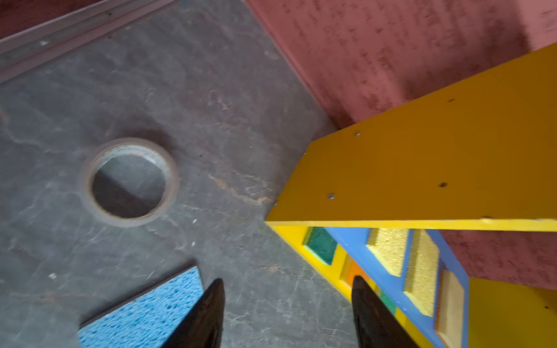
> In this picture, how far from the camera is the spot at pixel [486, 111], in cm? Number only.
20.3
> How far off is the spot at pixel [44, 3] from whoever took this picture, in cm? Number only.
27.3
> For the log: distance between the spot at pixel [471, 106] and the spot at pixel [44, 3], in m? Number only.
0.511
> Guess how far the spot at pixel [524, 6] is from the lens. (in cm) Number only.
27.0
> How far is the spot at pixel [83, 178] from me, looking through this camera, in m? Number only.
0.228
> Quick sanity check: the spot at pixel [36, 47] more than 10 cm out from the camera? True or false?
true
